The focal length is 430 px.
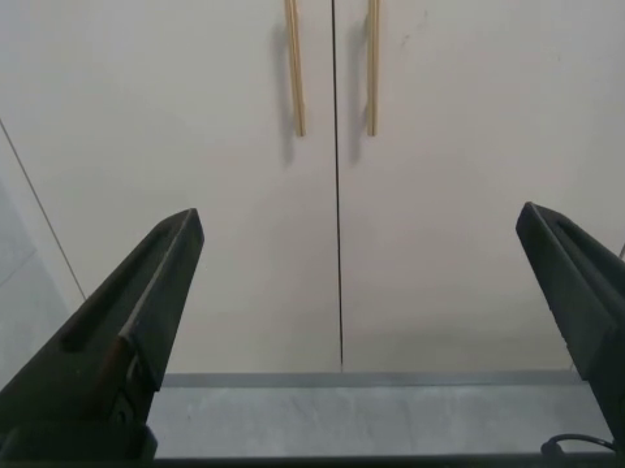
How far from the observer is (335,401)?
2.549 feet

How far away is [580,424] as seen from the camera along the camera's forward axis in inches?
28.63

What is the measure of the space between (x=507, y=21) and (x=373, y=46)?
0.431 ft

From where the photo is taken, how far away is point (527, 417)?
737mm

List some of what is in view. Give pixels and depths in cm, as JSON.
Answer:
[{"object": "double cabinet doors", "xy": [332, 194], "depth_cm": 51.6}]

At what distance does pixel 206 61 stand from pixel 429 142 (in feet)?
0.821

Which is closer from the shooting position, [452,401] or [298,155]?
[298,155]

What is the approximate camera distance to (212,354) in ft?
2.282

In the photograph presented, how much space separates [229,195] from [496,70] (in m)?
0.326

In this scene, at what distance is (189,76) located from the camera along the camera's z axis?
44.4 cm

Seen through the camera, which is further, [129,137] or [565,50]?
[129,137]

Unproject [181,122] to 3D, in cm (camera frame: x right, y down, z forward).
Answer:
(-14.3, -12.2, 47.4)

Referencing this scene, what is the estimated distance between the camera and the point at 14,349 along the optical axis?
1.814 feet

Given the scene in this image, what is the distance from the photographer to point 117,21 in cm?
41.8

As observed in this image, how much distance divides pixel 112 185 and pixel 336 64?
0.303 m

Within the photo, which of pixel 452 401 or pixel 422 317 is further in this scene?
pixel 452 401

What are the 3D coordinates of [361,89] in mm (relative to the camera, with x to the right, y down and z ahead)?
(51, -151, 441)

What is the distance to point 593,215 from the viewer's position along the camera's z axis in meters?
0.513
